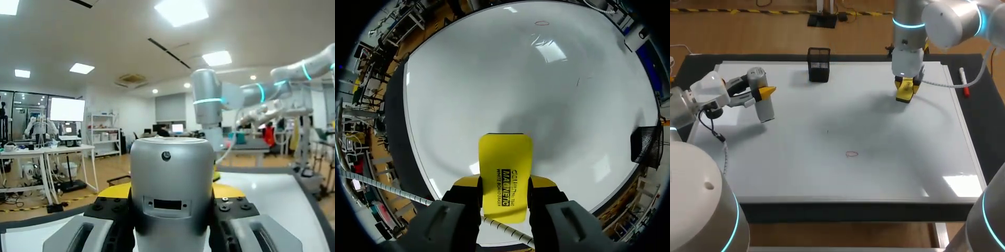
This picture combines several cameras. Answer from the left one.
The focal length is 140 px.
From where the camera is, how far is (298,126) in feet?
9.59

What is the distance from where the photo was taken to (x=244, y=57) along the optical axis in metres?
2.79

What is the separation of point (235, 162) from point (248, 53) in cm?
264.7

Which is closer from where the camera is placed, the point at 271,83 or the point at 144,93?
the point at 271,83

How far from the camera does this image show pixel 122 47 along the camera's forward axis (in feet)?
8.40

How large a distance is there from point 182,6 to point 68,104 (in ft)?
7.31

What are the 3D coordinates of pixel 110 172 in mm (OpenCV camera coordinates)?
(-1326, 1065, 3017)

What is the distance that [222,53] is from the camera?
107.64 inches

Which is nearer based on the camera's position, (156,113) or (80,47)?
(80,47)

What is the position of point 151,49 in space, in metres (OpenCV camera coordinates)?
(-0.352, -1.602, 2.730)

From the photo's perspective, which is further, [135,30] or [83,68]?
[83,68]

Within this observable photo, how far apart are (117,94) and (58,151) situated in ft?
14.14

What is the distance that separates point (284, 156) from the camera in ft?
10.50

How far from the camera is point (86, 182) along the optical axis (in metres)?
2.10

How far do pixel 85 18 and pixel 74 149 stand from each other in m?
1.97

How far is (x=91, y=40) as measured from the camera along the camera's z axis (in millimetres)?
2107

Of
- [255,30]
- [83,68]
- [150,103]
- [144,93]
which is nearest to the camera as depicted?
[255,30]

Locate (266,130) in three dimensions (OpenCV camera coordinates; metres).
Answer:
(2.941, 0.161, 3.574)

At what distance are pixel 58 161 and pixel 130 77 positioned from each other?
124.99 inches

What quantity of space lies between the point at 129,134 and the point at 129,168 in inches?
95.41

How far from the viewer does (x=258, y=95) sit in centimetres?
54.7

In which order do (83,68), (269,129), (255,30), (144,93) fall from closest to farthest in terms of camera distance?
(255,30)
(83,68)
(269,129)
(144,93)

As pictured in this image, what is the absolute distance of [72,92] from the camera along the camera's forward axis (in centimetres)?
476.8
